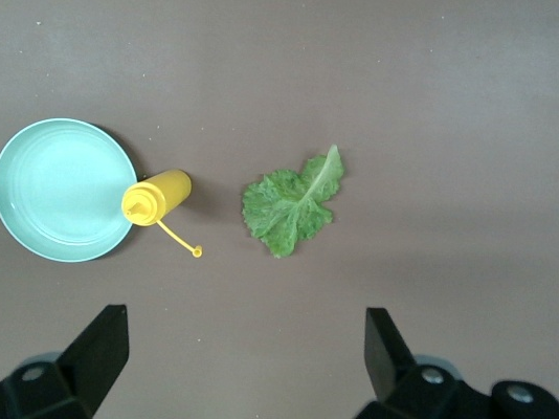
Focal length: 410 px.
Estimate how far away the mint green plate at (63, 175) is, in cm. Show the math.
Actual size ~ 19.7 cm
Edge pixels: (55, 260), (71, 120)
Size in pixels = sqrt((71 - 55)**2 + (260 - 120)**2) = 141 px
Depth = focal length * actual size / size in pixels = 410 * 19.7 / 141 = 57.3 cm
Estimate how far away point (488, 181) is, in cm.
56.9
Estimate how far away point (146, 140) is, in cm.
56.3
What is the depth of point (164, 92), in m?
0.554
